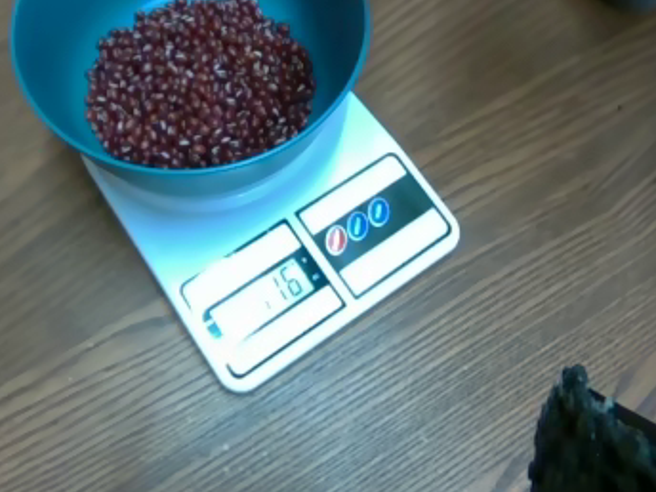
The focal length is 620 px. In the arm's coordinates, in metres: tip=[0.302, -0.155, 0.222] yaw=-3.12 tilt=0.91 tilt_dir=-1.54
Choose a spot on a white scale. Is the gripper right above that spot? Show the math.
White scale: at (279, 256)
Going straight down, the gripper lands at: (253, 467)
Error right in the picture ≈ 0.012 m
Error up in the picture ≈ 0.102 m
Picture right, in the arm's axes = (cos(yaw), sin(yaw)) = (cos(-3.12), sin(-3.12)) = (-1.000, -0.022)
Picture up, in the arm's axes = (-sin(yaw), cos(yaw)) = (0.022, -1.000)
Move = error right × picture right + error up × picture up = 0.012 × (-1.000, -0.022) + 0.102 × (0.022, -1.000) = (-0.010, -0.102) m
New position = tip + move = (0.302, -0.155) + (-0.010, -0.102) = (0.292, -0.257) m
Length of the move = √((-0.010)² + (-0.102)²) = 0.102 m
Lined up (within 0.02 m)? 0.102 ≥ 0.02, so no
